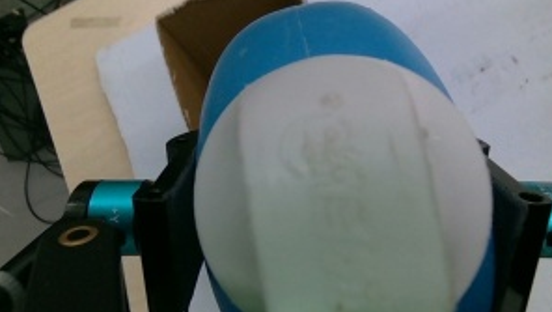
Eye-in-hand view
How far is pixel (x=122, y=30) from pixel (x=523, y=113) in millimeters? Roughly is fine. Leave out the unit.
446
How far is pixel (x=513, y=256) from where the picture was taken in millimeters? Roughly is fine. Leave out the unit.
79
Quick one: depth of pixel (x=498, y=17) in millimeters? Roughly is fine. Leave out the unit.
395
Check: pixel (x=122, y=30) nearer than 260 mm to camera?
no
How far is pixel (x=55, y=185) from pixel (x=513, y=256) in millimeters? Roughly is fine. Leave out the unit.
1282
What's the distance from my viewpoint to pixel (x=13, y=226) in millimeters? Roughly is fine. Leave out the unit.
1176
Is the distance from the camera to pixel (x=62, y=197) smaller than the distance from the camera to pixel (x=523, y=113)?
no
